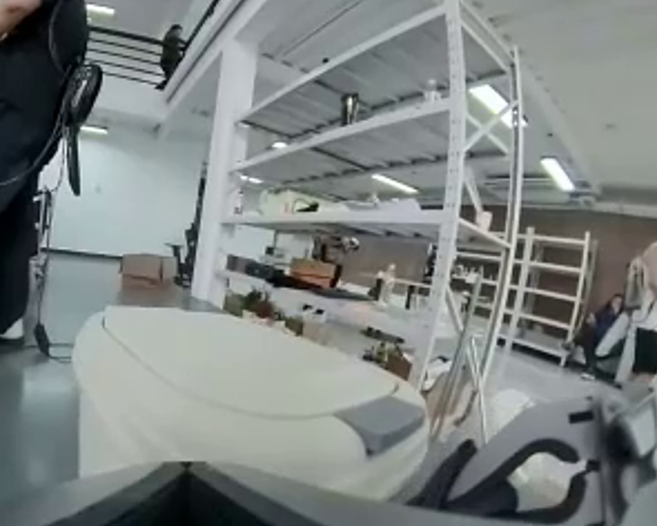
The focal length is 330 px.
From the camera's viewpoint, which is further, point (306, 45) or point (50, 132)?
point (306, 45)

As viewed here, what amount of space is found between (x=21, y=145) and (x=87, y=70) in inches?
14.56

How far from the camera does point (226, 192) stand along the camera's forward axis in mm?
2718

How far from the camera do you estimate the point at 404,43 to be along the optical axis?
1581mm

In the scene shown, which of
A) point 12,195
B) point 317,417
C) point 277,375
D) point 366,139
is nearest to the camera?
point 317,417

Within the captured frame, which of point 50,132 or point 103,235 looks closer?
point 50,132

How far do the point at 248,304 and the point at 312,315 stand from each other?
0.56 metres

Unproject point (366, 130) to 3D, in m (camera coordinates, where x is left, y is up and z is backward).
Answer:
(-0.202, 0.622, -1.653)

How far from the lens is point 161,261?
9.462 ft

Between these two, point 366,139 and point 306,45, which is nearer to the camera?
point 366,139

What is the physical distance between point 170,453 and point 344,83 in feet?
7.34

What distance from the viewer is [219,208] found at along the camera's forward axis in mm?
2698

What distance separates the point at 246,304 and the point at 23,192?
2.10 meters

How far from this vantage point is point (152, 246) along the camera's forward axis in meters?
5.40

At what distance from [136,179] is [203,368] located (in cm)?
609.2

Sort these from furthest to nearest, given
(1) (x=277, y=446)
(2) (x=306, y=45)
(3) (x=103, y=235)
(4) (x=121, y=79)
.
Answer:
(3) (x=103, y=235), (4) (x=121, y=79), (2) (x=306, y=45), (1) (x=277, y=446)

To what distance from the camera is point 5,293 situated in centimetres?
85.5

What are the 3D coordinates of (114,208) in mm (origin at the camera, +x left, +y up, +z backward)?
(3538, 1038, -4924)

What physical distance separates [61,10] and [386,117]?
4.423ft

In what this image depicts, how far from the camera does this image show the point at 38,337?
3.064 feet

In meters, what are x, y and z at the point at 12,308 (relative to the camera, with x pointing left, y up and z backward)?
(1.184, -0.162, -0.888)

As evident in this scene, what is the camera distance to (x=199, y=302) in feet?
8.54

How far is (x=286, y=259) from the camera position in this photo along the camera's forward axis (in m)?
2.50
